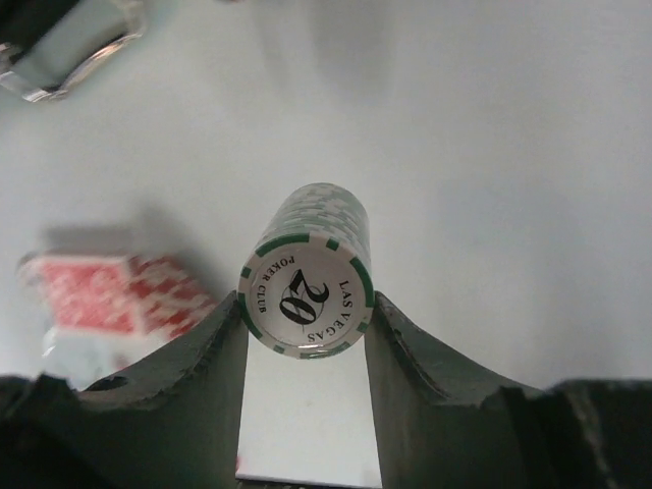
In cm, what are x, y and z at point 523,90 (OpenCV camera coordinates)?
(9.2, -7.2, 20.8)

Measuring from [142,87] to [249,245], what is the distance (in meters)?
0.12

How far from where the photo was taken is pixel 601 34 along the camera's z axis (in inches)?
7.57

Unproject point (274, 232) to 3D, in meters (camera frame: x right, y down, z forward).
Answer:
(-0.015, -0.003, 0.128)

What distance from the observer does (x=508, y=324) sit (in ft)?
0.81

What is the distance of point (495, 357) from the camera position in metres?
0.25

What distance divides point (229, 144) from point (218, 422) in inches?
8.12

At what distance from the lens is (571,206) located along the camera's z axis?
0.22 metres

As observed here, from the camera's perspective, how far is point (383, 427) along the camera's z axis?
9.8cm

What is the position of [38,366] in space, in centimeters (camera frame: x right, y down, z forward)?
(-27.3, 11.5, 40.0)

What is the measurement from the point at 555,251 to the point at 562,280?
0.054 ft

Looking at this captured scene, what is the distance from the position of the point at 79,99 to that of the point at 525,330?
316mm

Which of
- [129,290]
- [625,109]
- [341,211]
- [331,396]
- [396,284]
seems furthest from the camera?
[331,396]

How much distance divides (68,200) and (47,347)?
0.507 ft

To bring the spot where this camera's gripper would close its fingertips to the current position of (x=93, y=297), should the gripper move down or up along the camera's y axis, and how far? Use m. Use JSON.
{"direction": "down", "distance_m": 0.022}

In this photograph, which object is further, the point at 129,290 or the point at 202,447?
the point at 129,290

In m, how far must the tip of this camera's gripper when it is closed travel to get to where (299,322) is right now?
0.02

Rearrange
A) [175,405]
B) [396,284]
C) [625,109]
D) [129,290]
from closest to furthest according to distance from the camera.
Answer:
[175,405] → [625,109] → [396,284] → [129,290]

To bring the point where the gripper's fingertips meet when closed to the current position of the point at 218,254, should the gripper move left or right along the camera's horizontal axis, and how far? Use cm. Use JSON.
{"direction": "left", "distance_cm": 6.6}

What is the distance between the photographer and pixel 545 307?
237mm

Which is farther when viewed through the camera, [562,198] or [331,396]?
[331,396]

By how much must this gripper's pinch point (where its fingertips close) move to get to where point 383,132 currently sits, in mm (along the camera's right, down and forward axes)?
(37, -77, 85)

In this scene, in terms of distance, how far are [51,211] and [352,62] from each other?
260 millimetres

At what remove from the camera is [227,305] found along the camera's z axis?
12.3 cm

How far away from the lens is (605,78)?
197mm

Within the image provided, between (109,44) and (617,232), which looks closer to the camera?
(617,232)

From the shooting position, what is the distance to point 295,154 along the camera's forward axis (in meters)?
0.25
